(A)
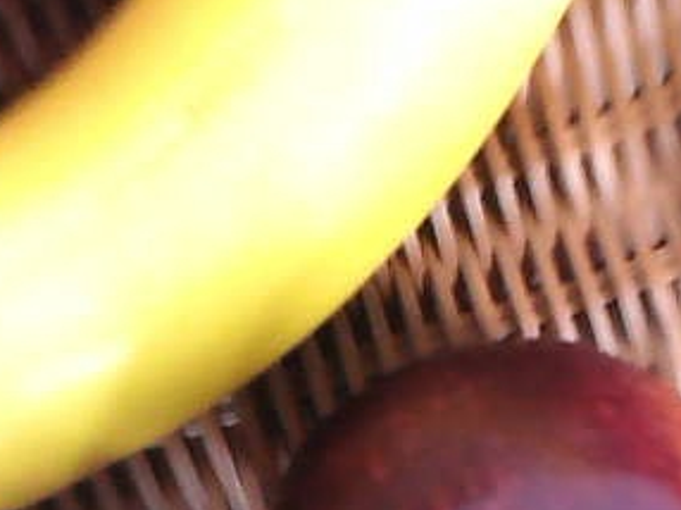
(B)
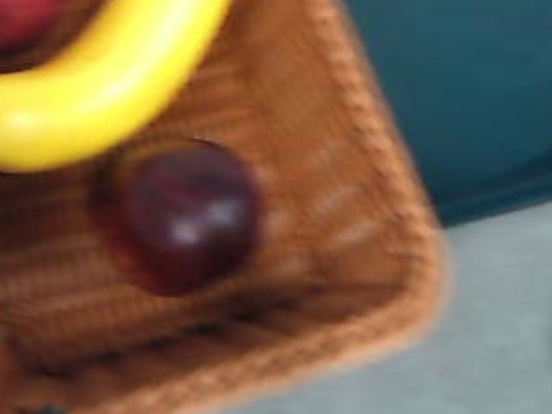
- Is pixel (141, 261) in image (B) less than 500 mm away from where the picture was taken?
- yep
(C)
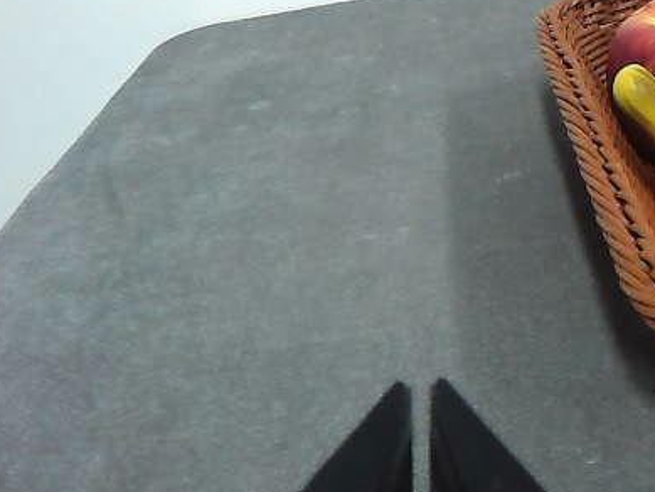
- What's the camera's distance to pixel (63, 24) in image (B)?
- 369 mm
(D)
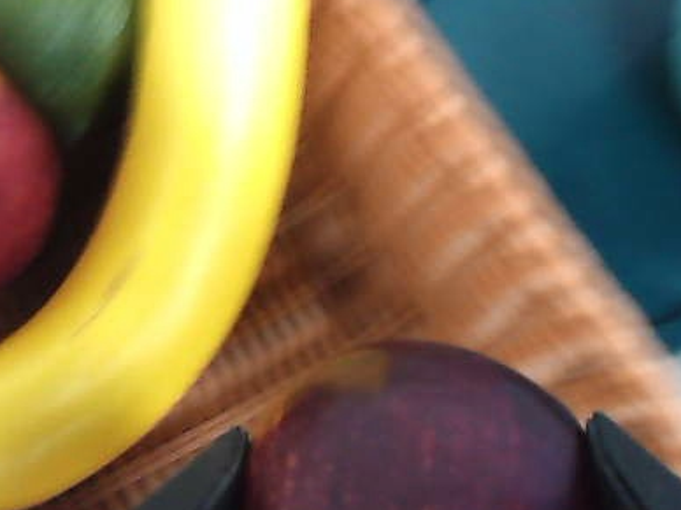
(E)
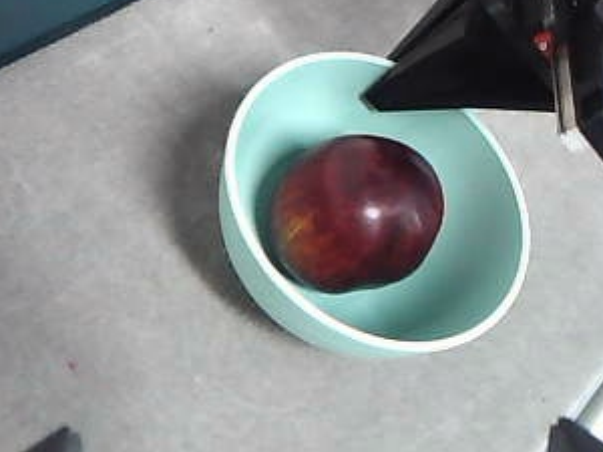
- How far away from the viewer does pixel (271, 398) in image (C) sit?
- 303 mm
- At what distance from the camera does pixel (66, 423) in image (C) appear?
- 322 mm
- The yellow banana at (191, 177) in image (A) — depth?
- 118 mm
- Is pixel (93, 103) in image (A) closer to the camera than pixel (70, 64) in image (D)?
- yep
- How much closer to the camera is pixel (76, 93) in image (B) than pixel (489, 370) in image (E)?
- 53 mm
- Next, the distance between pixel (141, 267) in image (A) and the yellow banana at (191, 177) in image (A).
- 11 mm
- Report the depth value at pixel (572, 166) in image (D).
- 271 mm
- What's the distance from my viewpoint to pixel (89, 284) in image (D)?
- 207 mm
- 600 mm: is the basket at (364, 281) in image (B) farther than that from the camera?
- nope
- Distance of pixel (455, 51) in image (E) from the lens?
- 335 mm
